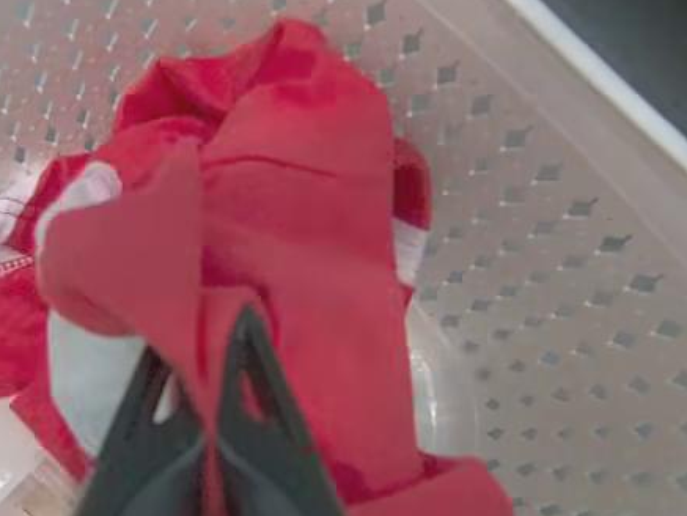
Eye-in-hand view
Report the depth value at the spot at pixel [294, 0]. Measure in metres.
About 0.209 metres
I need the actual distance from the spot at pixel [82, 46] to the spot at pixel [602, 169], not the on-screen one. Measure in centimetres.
About 13.5 centimetres
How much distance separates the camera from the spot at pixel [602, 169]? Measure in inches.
About 8.2 inches
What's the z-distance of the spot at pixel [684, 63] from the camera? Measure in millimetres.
About 384 millimetres
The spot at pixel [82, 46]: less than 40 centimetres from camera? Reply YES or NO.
YES
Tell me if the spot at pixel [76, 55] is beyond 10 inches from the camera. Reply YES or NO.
NO
